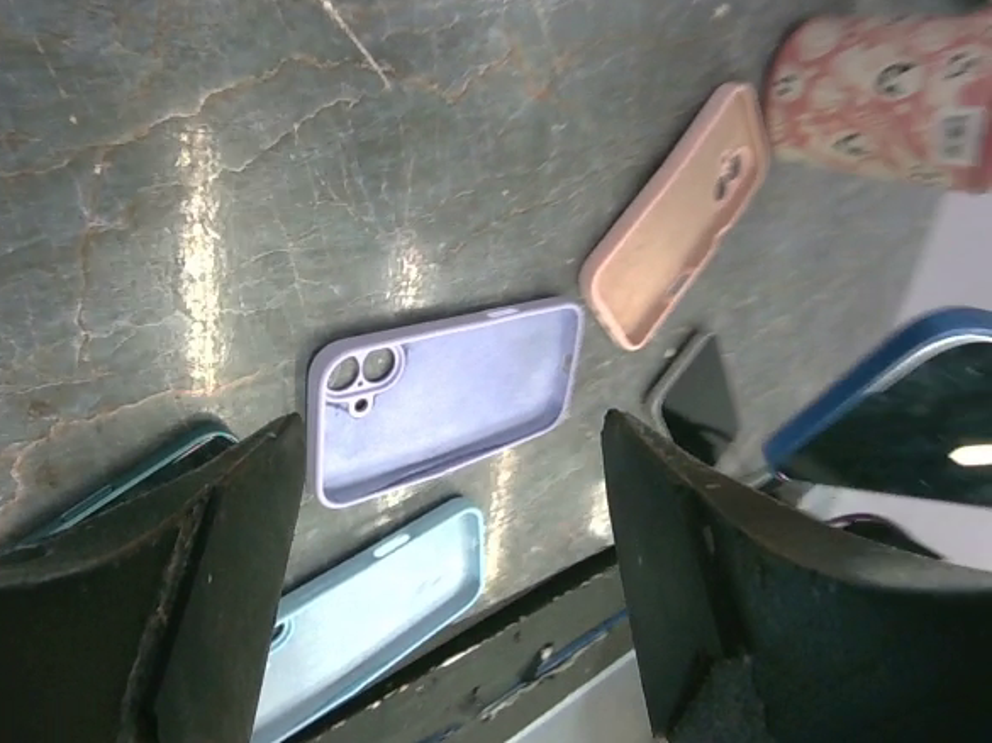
As the wrist camera sees it, which direction, right or left, brings the gripper toward contact with the blue-edged phone at pixel column 902, row 428? -> Right
If you read the photo like a line of Hebrew text, does the blue-edged phone at pixel column 902, row 428 come after or before the middle? -> Before
